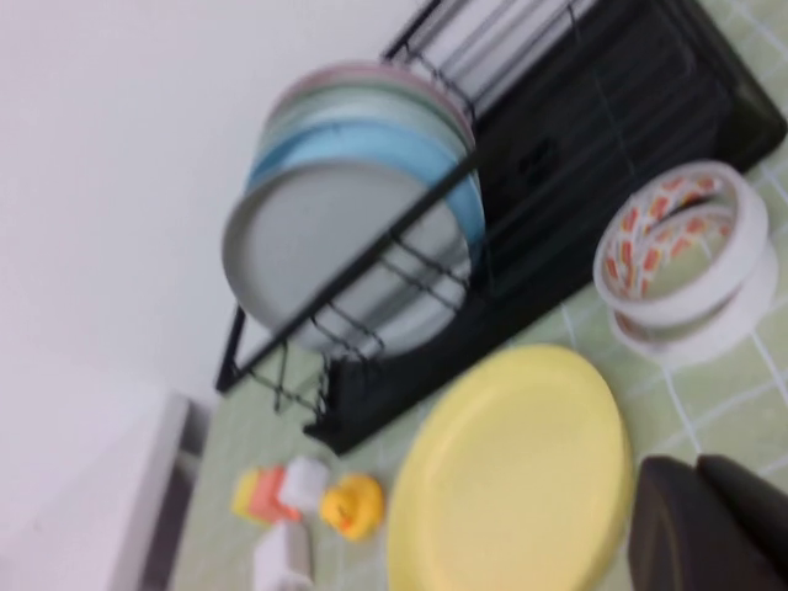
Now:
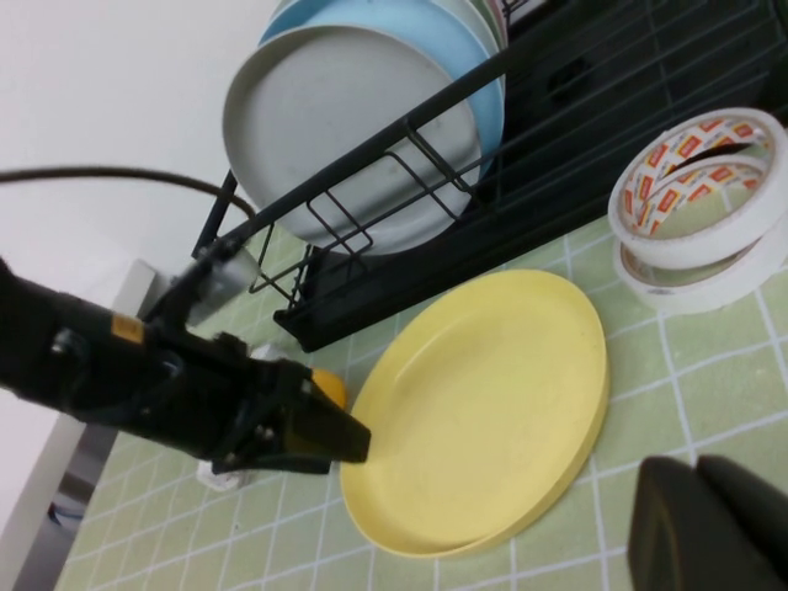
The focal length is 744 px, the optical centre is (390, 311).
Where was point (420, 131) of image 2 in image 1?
[403, 236]
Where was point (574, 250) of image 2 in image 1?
[573, 317]
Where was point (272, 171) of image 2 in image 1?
[276, 294]
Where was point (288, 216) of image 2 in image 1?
[297, 332]
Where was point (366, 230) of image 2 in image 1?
[374, 334]
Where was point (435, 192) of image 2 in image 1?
[430, 288]
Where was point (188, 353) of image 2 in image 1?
moved
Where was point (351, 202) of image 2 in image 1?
[354, 310]
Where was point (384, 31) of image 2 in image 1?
[355, 154]
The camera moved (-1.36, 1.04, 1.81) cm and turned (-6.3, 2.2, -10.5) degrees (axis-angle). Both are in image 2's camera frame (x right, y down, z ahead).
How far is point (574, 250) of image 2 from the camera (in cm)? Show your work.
Same point in image 1: (573, 317)
Lens distortion: small
Without the rotation = (573, 317) rotated by (6.3, -2.2, 10.5) degrees = (547, 266)
Parallax in x = 547 - 574 = -27 px
Pixels from centre = 547 - 390 = 157 px
Depth = (focal length · move right - pixels from centre · move ahead) / parallax = (744 · (-1.36) - 157 · 1.81) / (-27) = (-1011.84 - 284.17) / (-27) = -1296.01 / (-27) = 48.0 cm
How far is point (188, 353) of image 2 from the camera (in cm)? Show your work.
Same point in image 1: it moved, so can't triangulate
Depth by eye ≈ 40.8 cm
